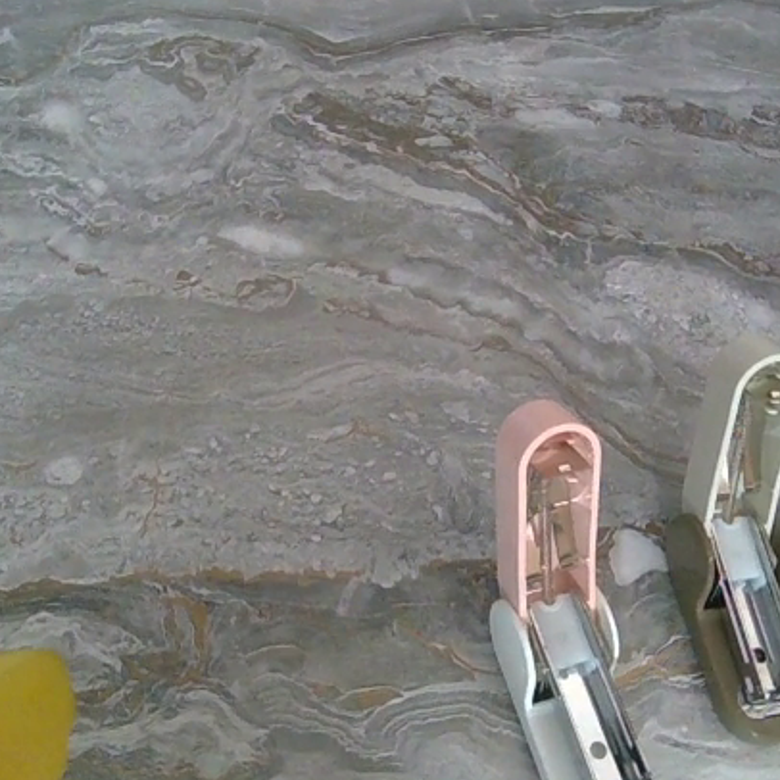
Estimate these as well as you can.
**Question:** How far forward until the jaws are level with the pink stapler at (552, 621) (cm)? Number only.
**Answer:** 9.0

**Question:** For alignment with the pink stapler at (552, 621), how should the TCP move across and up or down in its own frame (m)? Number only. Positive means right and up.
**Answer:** 0.030, -0.066

